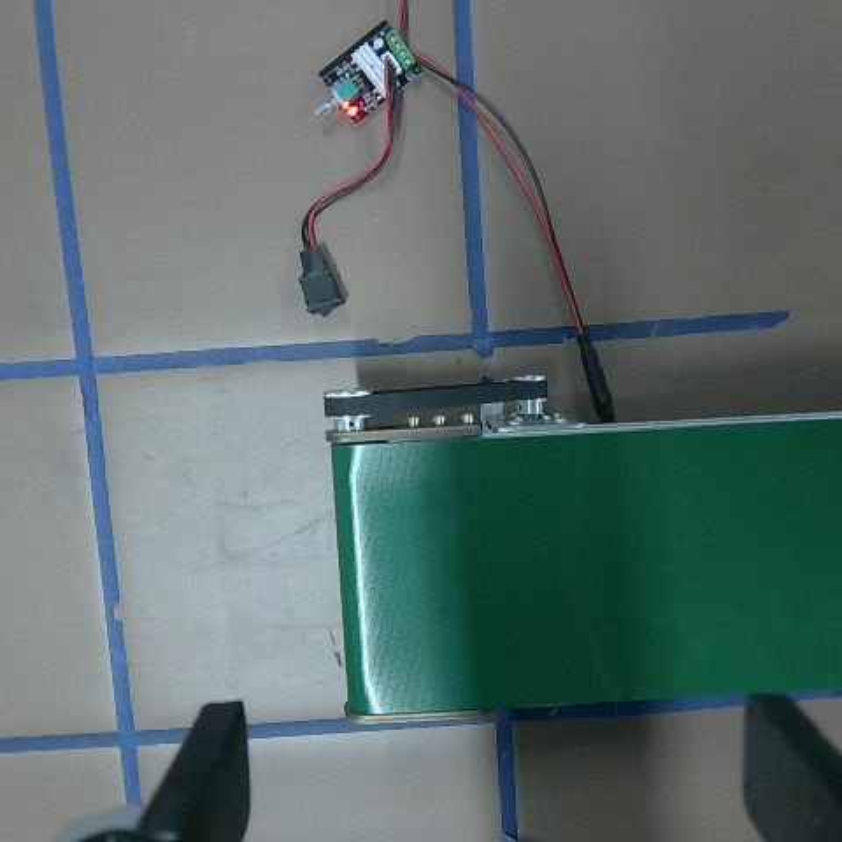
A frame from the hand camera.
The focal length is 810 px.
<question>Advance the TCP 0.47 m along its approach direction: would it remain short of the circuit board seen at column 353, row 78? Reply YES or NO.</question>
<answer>NO</answer>
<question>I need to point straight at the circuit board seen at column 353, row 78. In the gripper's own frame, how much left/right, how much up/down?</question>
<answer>56 mm to the left, 220 mm up</answer>
